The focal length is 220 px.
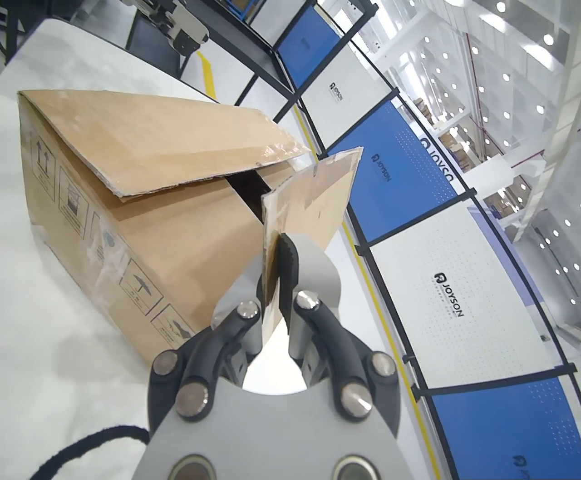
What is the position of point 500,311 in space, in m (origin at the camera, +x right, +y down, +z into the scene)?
(1.705, 0.545, 1.621)

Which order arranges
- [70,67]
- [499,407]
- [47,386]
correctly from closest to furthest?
[47,386] → [70,67] → [499,407]

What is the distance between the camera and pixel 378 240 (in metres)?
2.402

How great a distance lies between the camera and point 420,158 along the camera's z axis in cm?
213.1

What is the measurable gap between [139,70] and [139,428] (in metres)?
0.639

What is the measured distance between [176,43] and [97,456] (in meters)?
0.554

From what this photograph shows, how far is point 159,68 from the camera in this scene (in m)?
0.508

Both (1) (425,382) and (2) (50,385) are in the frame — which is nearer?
(2) (50,385)

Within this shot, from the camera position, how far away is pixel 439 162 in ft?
6.594

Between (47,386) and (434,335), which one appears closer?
(47,386)

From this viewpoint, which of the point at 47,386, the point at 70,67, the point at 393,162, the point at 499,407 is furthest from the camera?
the point at 393,162

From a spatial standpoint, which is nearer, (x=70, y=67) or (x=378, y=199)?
(x=70, y=67)

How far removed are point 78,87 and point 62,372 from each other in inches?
16.79

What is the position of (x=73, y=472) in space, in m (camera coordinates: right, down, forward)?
(-0.183, 0.203, 0.171)

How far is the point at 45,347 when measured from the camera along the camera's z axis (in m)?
0.199

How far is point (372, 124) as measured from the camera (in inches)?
98.62

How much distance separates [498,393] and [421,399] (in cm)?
60.1

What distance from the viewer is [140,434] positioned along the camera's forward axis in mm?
220

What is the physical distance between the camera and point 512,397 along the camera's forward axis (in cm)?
145.8

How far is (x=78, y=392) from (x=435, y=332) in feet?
7.946

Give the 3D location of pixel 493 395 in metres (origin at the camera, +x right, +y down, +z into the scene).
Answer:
(1.613, 1.167, 1.545)

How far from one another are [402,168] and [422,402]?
86.78 inches

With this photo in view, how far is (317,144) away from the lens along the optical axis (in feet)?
10.046
